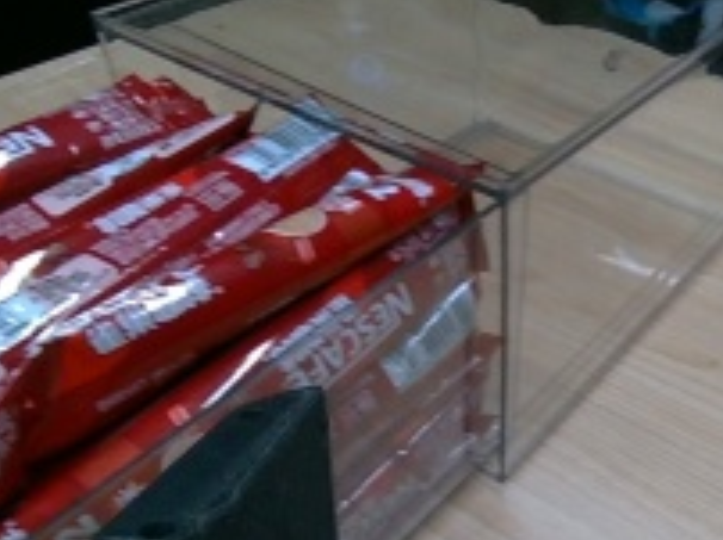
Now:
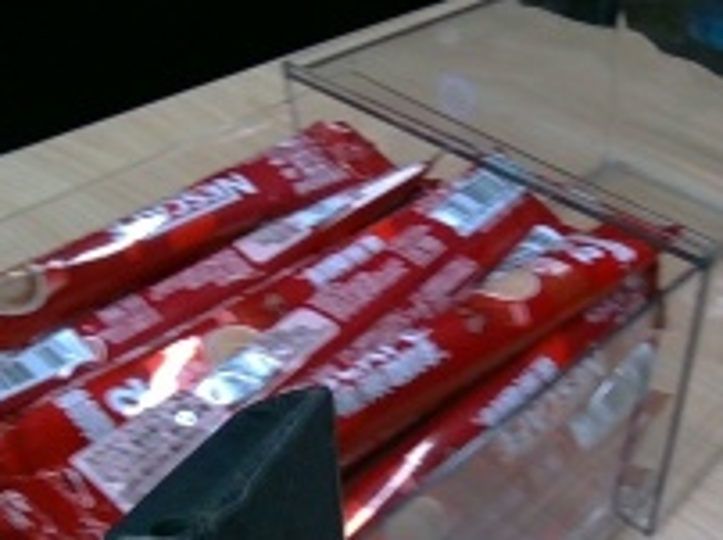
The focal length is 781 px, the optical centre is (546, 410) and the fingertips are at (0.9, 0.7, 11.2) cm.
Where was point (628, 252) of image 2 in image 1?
[425, 188]
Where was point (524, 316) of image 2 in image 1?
[308, 251]
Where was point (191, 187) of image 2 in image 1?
out of view
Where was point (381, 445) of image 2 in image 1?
[154, 384]
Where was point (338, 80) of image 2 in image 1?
[155, 34]
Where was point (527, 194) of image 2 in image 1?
[342, 140]
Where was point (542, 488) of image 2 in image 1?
[354, 429]
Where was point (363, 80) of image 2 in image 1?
[186, 35]
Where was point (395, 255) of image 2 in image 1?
[190, 201]
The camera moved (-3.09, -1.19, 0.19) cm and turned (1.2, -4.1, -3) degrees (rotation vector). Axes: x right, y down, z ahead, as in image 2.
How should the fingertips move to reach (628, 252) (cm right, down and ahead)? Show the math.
Same point in image 1: (425, 188)
Lens distortion: small
With the camera's turn undone = (425, 188) rotated by (-1.2, 4.1, 3) degrees = (493, 203)
Disparity in x = 493 − 628 = -135 px
Pixels from centre = 493 − 546 = -53 px
Depth = (focal length × move right − pixels from centre × move ahead) ÷ disparity = (781 × (-3.09) − (-53) × 0.19) ÷ (-135) = (-2413.29 − (-10.07)) ÷ (-135) = -2403.22 ÷ (-135) = 17.8 cm
Right of the camera = (x − centre x) × depth ÷ focal length = (628 − 546) × 17.8 ÷ 781 = 1.9 cm
Down from the camera = (y − centre y) × depth ÷ focal length = (252 − 410) × 17.8 ÷ 781 = -3.6 cm
From the fingertips = (right, down, depth) − fingertips = (1.9, -3.6, 17.8) − (0.9, 0.7, 11.2) = (1.0, -4.3, 6.6) cm
Would the fingertips close on that exact spot? no
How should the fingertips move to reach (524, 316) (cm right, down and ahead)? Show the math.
Same point in image 1: (308, 251)
Lens distortion: small
With the camera's turn undone = (308, 251) rotated by (-1.2, 4.1, 3) degrees = (377, 260)
Disparity in x = 377 − 524 = -147 px
Pixels from centre = 377 − 546 = -169 px
Depth = (focal length × move right − pixels from centre × move ahead) ÷ disparity = (781 × (-3.09) − (-169) × 0.19) ÷ (-147) = (-2413.29 − (-32.11)) ÷ (-147) = -2381.18 ÷ (-147) = 16.2 cm
Right of the camera = (x − centre x) × depth ÷ focal length = (524 − 546) × 16.2 ÷ 781 = -0.5 cm
Down from the camera = (y − centre y) × depth ÷ focal length = (316 − 410) × 16.2 ÷ 781 = -1.9 cm
From the fingertips = (right, down, depth) − fingertips = (-0.5, -1.9, 16.2) − (0.9, 0.7, 11.2) = (-1.4, -2.6, 5.0) cm
Would the fingertips close on that exact spot? no
